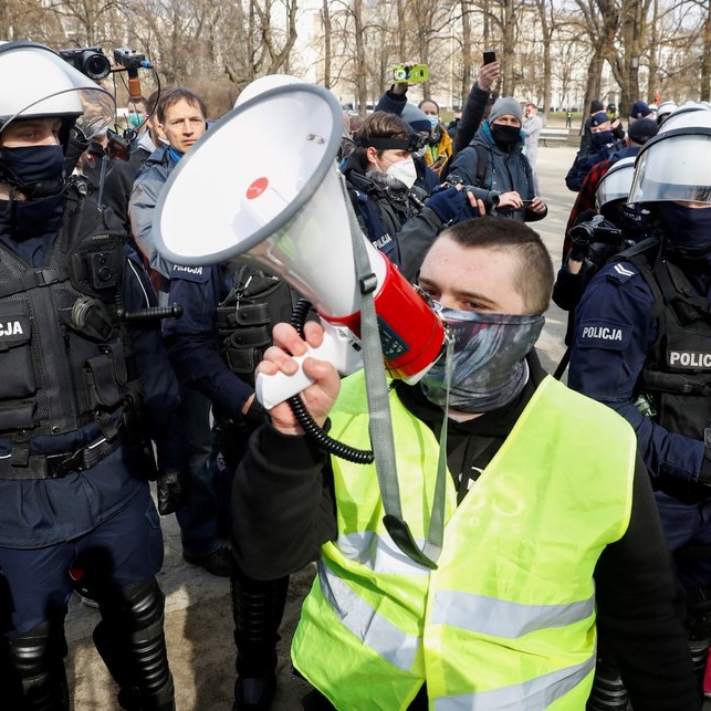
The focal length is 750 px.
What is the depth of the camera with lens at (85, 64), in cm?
346.7
